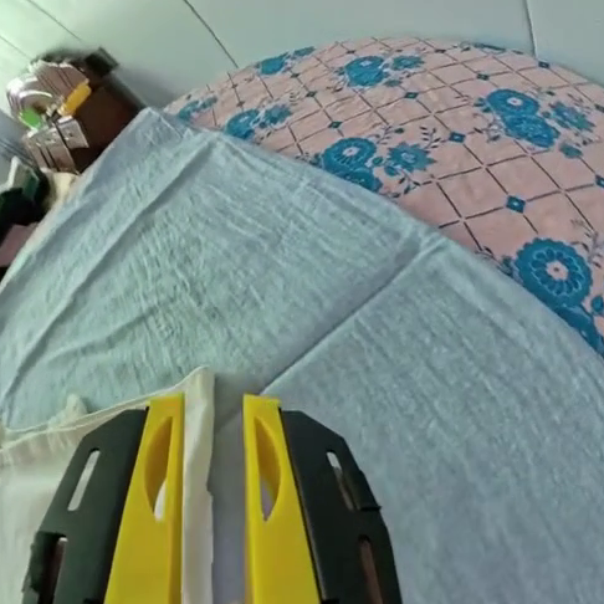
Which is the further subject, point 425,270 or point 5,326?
point 5,326

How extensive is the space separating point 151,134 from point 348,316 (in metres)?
0.502

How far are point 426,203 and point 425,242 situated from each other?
49 millimetres

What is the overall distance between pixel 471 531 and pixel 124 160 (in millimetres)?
672

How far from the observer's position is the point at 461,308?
218 mm

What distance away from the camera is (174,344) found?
11.62 inches

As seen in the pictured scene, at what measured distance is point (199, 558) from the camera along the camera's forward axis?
171 mm

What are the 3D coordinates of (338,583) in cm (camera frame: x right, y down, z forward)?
(1.1, 5.3, 5.4)

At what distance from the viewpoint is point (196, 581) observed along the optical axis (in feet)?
0.531

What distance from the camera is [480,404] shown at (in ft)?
0.604

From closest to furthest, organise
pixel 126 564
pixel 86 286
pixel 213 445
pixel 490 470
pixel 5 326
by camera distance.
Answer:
pixel 126 564 → pixel 490 470 → pixel 213 445 → pixel 86 286 → pixel 5 326

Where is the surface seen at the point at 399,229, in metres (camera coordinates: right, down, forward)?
(0.073, -0.056, 0.264)

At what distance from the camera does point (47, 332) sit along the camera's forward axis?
418mm

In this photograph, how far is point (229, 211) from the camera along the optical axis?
35.9cm

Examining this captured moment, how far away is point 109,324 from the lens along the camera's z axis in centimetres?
35.1

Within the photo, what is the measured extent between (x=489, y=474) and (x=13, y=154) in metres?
3.699

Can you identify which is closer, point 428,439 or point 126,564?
point 126,564

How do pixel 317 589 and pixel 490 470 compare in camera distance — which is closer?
pixel 317 589

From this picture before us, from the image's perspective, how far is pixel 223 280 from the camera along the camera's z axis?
1.018ft

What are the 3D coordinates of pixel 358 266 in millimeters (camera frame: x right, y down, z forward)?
(41, -27, 262)

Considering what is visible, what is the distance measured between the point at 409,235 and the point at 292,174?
0.140m

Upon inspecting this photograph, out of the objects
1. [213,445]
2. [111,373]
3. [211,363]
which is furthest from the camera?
[111,373]

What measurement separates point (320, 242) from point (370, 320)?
8.3cm
